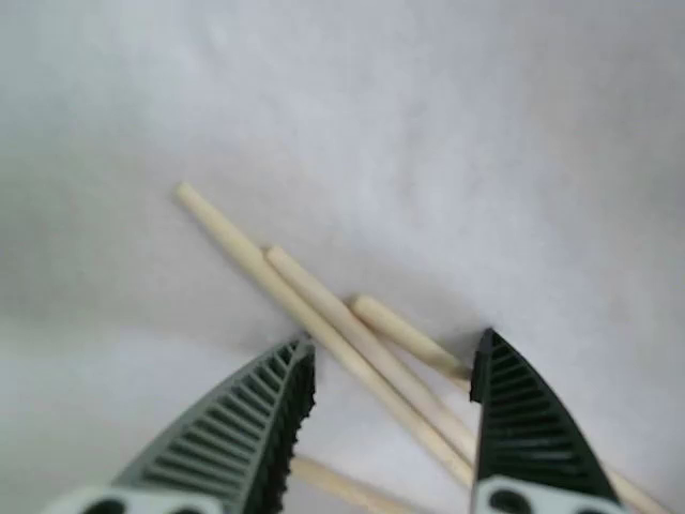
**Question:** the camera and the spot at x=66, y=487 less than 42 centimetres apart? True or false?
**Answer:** True

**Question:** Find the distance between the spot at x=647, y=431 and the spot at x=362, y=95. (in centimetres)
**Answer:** 14.0 centimetres

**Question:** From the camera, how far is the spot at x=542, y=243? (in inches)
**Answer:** 4.9 inches

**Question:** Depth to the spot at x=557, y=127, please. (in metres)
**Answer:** 0.111 metres

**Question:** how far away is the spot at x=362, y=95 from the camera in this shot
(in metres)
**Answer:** 0.114 metres

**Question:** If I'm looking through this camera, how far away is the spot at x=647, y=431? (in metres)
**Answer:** 0.157 metres

